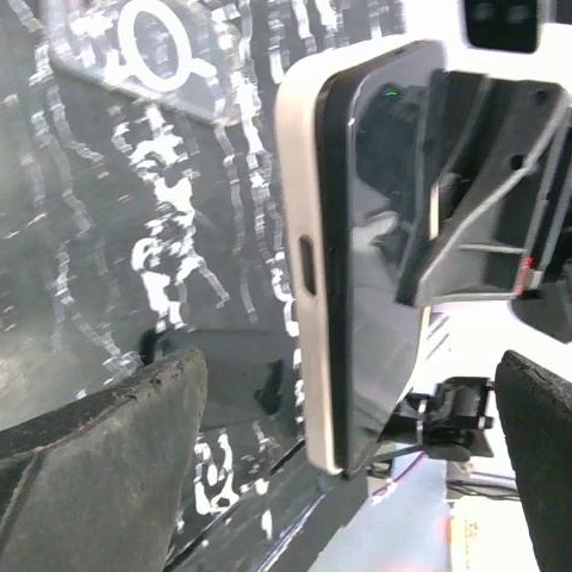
lateral move to align with the dark phone @ column 381, row 98 (centimeters; positive means right): 0.9
fingers to the dark phone @ column 381, row 98 forward along the gripper's pointing direction (centimeters): 5.1
